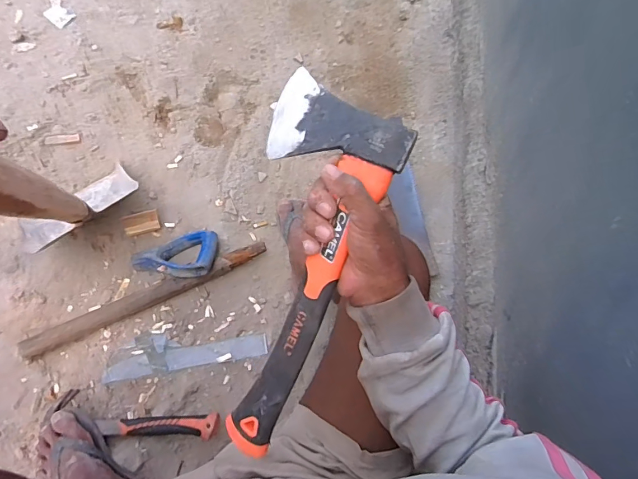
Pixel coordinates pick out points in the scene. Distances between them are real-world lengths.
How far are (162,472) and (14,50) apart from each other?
1195 mm

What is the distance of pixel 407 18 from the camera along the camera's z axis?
4.228 ft

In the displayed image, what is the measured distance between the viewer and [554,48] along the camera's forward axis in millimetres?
653

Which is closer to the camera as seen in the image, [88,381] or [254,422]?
[254,422]

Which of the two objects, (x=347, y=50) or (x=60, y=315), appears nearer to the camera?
(x=60, y=315)

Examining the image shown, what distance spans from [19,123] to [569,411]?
1.30 meters

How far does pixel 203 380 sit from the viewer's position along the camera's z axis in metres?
0.82

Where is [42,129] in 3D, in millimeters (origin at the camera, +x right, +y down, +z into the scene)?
(-706, -281, 1056)

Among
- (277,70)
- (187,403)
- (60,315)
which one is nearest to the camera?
(187,403)

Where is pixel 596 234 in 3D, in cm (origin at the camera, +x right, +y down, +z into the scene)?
(33.3, -0.6, 49.7)

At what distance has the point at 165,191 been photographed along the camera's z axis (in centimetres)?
101.3

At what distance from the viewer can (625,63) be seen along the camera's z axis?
47.9 cm

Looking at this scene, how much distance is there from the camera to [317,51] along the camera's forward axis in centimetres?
123.2

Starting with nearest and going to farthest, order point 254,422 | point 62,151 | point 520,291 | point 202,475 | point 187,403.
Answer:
point 254,422 → point 202,475 → point 520,291 → point 187,403 → point 62,151

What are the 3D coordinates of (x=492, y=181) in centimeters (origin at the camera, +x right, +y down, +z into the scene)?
(33.9, -11.3, 81.0)

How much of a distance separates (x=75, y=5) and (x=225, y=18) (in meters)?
0.47

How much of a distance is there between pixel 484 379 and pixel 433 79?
82.8 cm

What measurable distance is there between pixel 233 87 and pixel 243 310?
65.1 centimetres

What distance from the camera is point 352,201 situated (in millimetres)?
352

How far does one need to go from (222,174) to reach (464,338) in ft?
2.20

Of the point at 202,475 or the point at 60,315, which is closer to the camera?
the point at 202,475

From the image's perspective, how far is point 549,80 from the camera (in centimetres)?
65.6

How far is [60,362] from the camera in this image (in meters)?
0.83
